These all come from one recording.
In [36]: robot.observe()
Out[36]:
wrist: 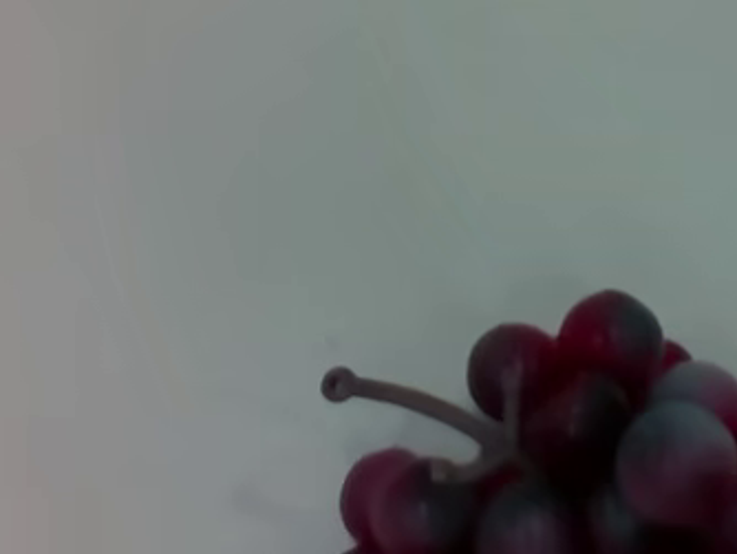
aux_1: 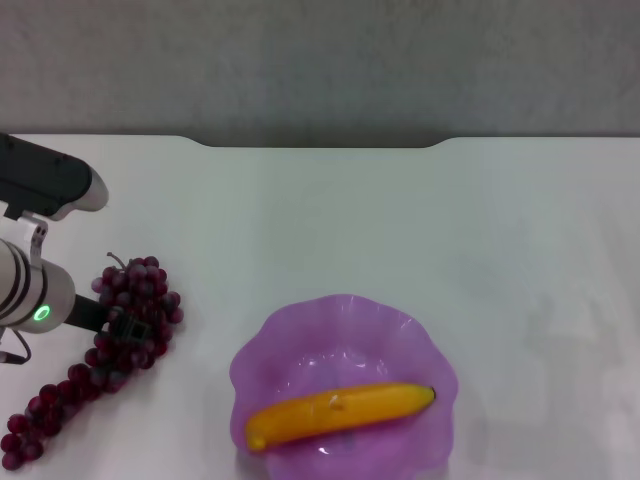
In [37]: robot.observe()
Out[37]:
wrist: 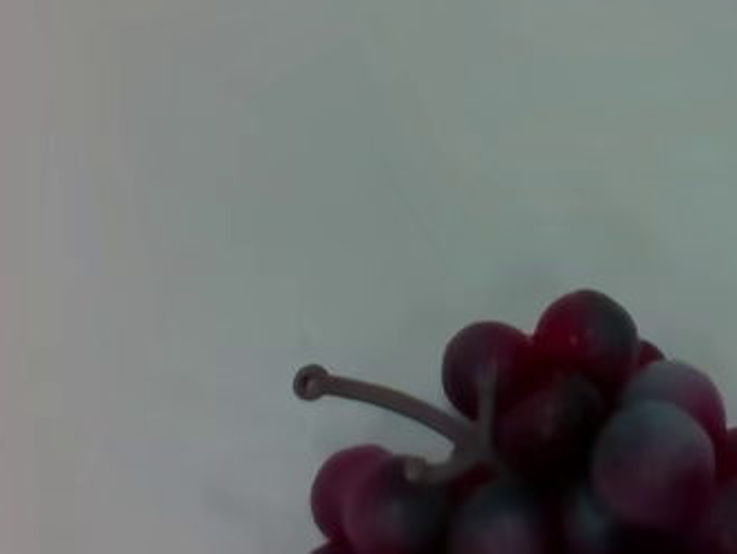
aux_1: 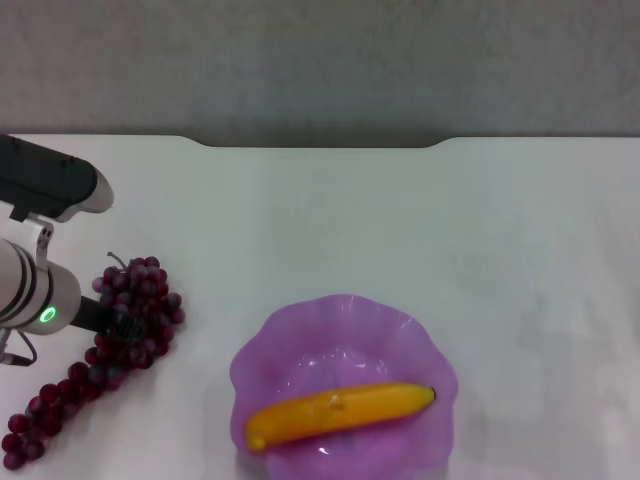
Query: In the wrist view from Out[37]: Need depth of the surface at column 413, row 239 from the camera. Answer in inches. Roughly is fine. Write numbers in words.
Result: eleven inches
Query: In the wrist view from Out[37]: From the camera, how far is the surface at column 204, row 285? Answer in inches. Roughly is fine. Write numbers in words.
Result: eleven inches
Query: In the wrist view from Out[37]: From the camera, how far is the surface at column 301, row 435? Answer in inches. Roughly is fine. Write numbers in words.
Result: ten inches
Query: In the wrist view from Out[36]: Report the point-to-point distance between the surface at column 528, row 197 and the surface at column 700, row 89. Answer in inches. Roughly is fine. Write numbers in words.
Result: two inches
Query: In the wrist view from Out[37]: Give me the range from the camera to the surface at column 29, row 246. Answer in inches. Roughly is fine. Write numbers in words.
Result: eleven inches
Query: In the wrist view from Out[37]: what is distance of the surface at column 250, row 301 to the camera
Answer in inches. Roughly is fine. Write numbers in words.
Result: eleven inches
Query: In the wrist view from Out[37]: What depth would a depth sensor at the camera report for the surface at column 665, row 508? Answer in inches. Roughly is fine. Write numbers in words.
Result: eight inches
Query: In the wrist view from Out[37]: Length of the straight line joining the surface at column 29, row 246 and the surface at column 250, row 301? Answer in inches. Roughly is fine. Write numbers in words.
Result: two inches
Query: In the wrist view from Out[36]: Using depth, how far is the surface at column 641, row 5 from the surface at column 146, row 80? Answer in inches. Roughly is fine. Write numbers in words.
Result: four inches
